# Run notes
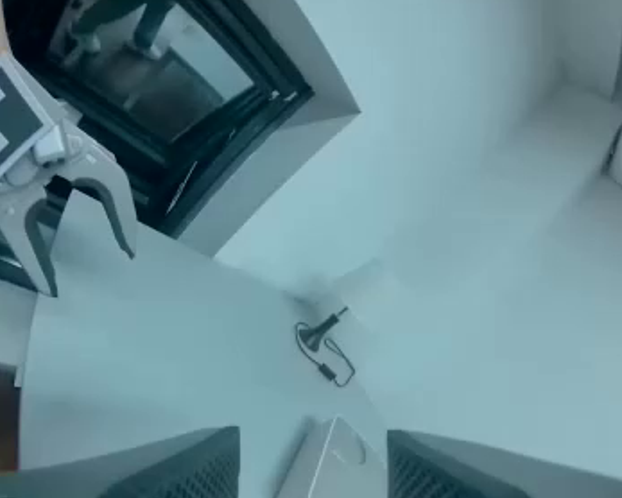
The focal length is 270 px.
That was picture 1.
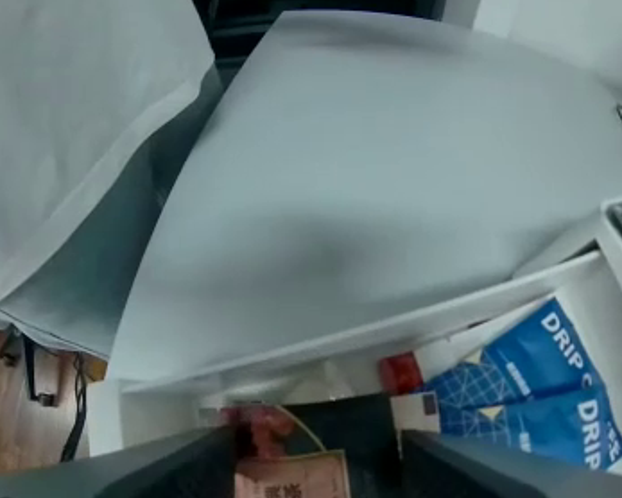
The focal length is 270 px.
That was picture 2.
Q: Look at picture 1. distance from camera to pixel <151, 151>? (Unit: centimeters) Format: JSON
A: {"answer_cm": 126.5}
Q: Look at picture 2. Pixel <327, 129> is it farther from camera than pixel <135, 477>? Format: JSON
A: {"answer": true}
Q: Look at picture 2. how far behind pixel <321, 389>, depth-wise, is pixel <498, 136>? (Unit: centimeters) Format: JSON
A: {"answer_cm": 14.7}
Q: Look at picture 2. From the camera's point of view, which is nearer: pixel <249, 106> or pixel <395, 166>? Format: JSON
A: {"answer": "pixel <395, 166>"}
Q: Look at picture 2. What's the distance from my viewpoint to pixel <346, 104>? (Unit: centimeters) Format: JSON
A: {"answer_cm": 27.0}
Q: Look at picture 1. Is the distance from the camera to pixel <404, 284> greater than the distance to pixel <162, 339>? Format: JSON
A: {"answer": true}
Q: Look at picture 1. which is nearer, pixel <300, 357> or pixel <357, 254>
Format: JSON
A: {"answer": "pixel <300, 357>"}
